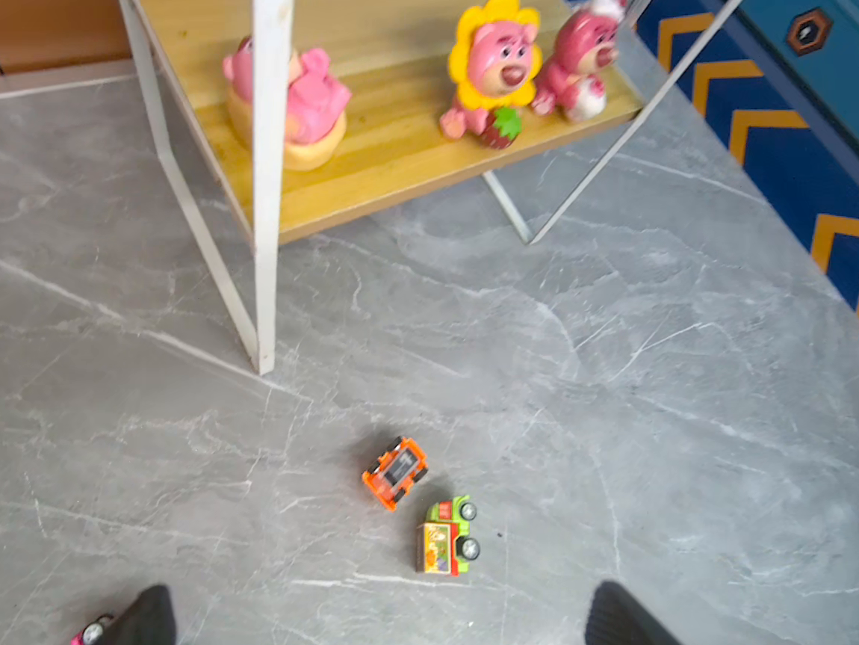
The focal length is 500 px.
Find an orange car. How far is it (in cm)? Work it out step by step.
Position in the image: (401, 467)
Opposite edges: (375, 495), (420, 448)
Span in the image = √((420 - 375)² + (495 - 448)²) = 65 px
Physical span ≈ 4.4 cm
Distance from the camera = focal length · physical span / span in the image = 500 · 4.4 / 65 = 33.8 cm
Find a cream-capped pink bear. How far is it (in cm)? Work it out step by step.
Position in the image: (585, 46)
Opposite edges: (555, 44), (614, 57)
Span in the image = √((614 - 555)² + (57 - 44)²) = 60 px
Physical span ≈ 3.4 cm
Distance from the camera = focal length · physical span / span in the image = 500 · 3.4 / 60 = 28.3 cm
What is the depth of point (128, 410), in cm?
34.4
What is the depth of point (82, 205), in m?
0.395
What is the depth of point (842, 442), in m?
0.492
